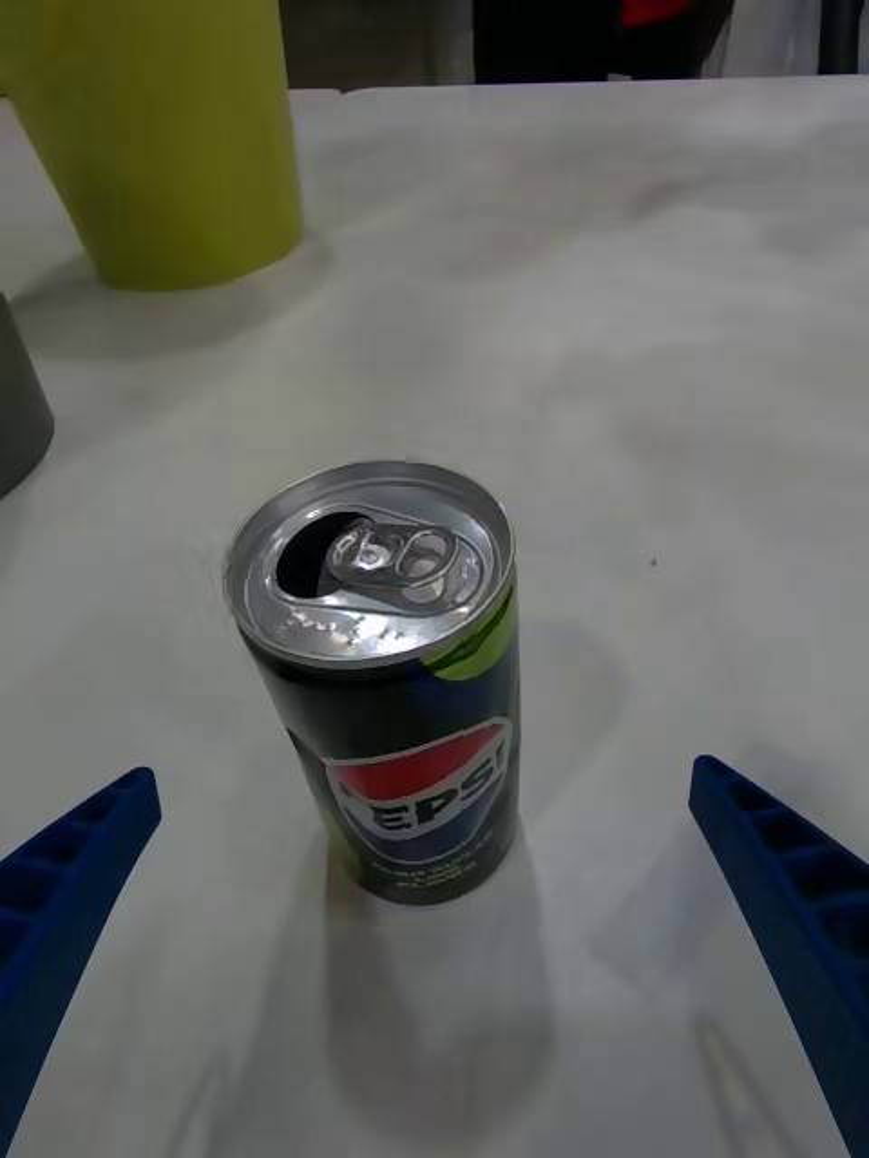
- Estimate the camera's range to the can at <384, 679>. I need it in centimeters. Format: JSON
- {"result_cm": 11.3}
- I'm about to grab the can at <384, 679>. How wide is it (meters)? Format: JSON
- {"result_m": 0.047}
